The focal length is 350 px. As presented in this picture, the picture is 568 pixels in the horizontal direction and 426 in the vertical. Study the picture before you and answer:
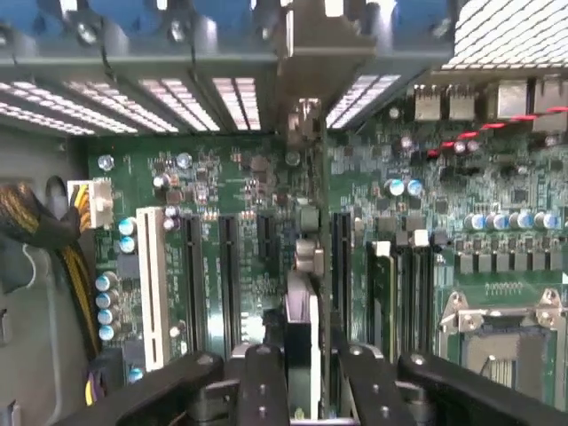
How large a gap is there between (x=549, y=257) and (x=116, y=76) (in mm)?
228

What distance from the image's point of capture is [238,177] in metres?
0.190

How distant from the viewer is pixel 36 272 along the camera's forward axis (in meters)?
0.146

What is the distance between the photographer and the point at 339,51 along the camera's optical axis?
0.081 metres

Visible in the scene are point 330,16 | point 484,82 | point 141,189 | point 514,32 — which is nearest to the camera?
point 330,16

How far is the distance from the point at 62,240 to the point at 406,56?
0.447 ft

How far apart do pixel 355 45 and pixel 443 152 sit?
0.132m

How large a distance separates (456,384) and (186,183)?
15.2 cm

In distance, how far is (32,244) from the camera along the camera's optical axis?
127 mm

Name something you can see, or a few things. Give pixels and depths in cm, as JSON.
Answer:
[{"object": "gpu", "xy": [303, 319], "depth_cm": 12.0}, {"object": "CPU socket", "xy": [506, 327], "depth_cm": 20.0}, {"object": "green motherboard", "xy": [240, 185], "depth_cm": 19.0}]

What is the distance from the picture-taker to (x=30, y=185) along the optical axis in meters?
0.151

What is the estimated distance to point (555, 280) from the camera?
7.89 inches

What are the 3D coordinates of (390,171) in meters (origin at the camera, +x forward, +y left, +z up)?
(0.193, -0.059, 0.025)

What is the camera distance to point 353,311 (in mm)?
197

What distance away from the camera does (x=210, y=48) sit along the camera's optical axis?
0.081 m

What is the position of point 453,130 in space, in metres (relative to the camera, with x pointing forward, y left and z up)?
(0.192, -0.094, 0.048)

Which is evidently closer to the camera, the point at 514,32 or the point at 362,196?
the point at 514,32
